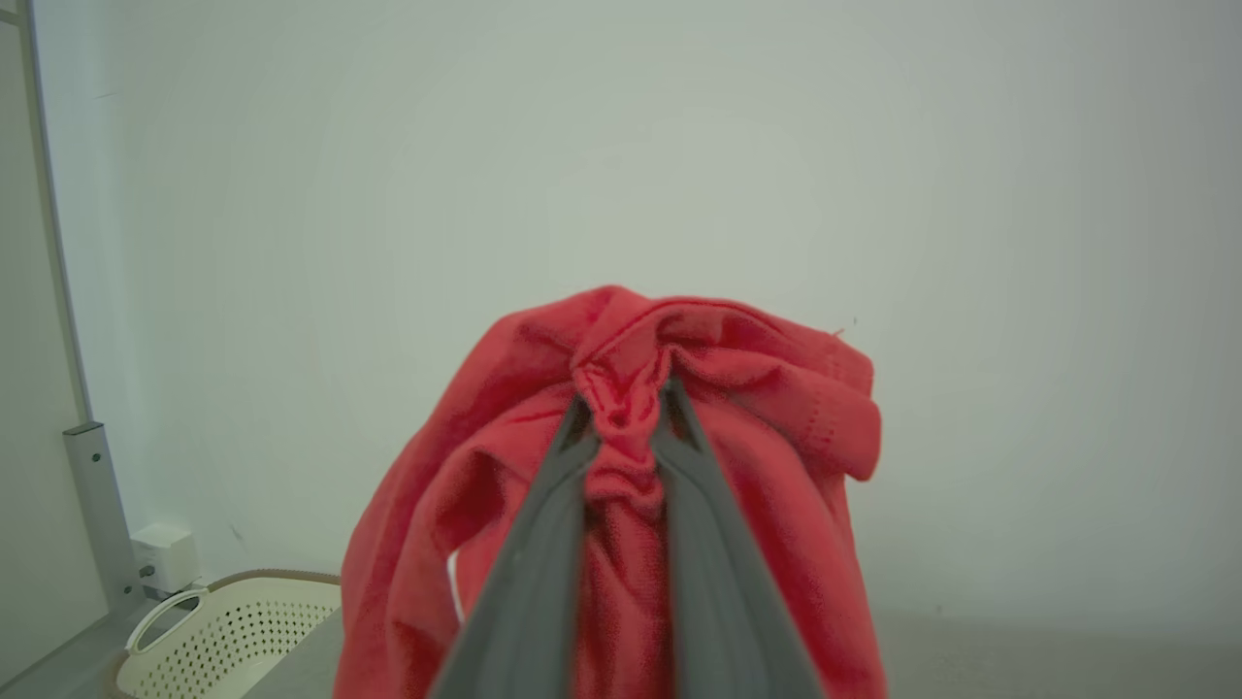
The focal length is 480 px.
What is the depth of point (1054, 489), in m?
0.449
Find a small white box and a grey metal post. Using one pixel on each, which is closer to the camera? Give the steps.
Small white box: pixel (163, 554), depth ≈ 63.3 cm
Grey metal post: pixel (91, 486), depth ≈ 54.8 cm
Comparison: 54.8 < 63.3
Answer: grey metal post
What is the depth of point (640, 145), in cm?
48.2
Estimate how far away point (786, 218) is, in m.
0.467
